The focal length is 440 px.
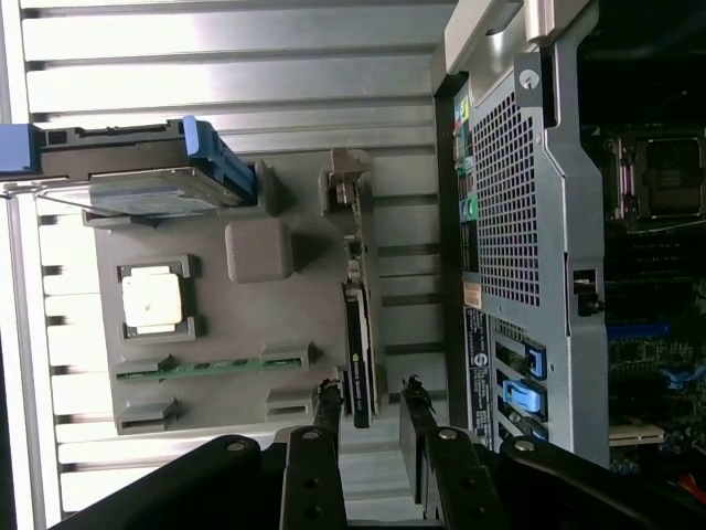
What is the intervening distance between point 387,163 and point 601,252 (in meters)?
0.196

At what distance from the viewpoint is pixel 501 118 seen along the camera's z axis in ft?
0.803

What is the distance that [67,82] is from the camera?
1.109 feet

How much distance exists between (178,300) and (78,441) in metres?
0.150

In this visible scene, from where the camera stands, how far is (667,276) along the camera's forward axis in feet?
1.094

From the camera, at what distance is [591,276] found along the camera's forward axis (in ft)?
0.598

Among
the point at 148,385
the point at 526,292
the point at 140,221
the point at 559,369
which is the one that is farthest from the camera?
the point at 148,385

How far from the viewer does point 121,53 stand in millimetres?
338

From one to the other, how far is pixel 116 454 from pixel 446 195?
33.4cm

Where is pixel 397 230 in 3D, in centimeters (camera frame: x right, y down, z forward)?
(3.6, -3.2, 34.7)

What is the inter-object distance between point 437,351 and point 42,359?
0.317 metres

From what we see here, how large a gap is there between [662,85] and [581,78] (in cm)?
6.3

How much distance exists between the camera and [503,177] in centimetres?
24.6

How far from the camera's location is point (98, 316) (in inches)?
13.49

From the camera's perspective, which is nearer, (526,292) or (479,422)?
(526,292)

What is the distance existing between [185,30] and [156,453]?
0.337 metres

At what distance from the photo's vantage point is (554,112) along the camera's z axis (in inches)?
7.74

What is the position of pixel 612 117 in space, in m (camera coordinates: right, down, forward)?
(0.200, -0.117, 0.329)

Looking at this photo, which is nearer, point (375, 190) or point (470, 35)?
point (470, 35)

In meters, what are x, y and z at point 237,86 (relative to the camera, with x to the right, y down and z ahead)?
(-0.090, -0.144, 0.340)

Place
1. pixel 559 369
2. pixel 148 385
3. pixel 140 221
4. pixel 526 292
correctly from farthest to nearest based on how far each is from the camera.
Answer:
pixel 148 385 → pixel 140 221 → pixel 526 292 → pixel 559 369

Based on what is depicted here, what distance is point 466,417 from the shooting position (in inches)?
13.43

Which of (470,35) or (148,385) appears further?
(148,385)
